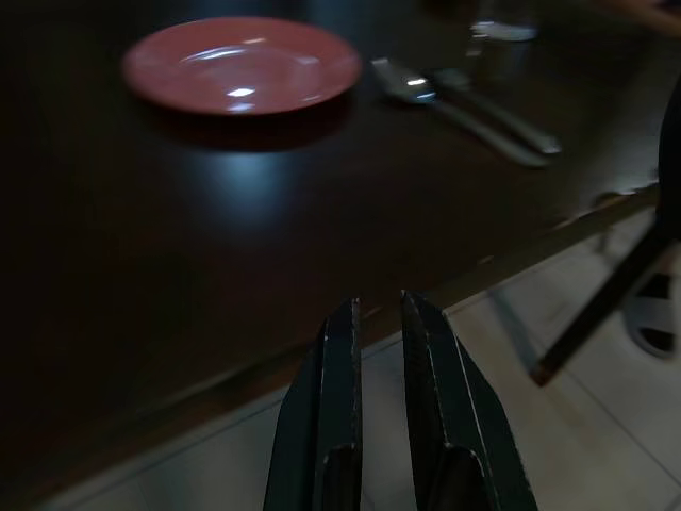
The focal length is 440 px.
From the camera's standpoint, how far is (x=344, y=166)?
0.315 metres

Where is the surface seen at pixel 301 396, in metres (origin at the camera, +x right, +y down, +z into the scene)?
(-0.008, 0.026, 0.077)

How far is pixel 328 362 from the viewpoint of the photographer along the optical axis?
8.2 cm

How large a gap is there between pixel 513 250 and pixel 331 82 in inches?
8.62

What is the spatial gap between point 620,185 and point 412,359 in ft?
1.024

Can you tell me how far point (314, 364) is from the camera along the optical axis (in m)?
0.084

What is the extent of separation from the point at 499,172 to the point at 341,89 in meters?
0.151

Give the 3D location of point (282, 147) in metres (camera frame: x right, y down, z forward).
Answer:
(-0.047, -0.079, 0.325)

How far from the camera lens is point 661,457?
92.0 cm

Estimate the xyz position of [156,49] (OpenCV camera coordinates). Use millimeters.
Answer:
(-175, -187, 400)

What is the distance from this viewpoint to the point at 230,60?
16.22 inches

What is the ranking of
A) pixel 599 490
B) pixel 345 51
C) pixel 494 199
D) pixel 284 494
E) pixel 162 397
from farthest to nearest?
pixel 599 490, pixel 345 51, pixel 494 199, pixel 162 397, pixel 284 494

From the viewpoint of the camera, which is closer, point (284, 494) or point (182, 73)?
point (284, 494)

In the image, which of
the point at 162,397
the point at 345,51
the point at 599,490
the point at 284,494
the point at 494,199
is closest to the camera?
the point at 284,494

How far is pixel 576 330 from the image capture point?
901 millimetres

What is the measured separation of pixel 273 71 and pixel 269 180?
161mm

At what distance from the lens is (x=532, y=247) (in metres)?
0.290

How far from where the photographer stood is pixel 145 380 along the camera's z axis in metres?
0.196

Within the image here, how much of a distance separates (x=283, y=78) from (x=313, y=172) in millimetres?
140

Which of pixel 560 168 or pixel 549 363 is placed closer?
pixel 560 168

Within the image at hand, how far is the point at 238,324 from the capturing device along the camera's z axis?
22.0 cm

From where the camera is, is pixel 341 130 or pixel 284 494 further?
pixel 341 130
